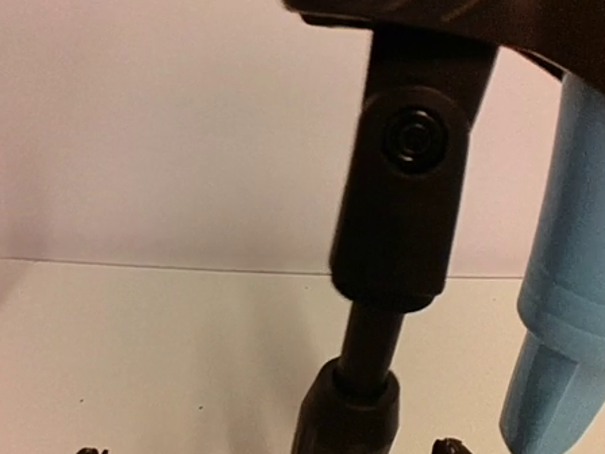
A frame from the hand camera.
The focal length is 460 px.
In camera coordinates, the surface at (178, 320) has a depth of 36.1 centimeters.
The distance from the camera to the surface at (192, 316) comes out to 36.8 centimeters.
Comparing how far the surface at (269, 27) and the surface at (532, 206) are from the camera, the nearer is the surface at (269, 27).
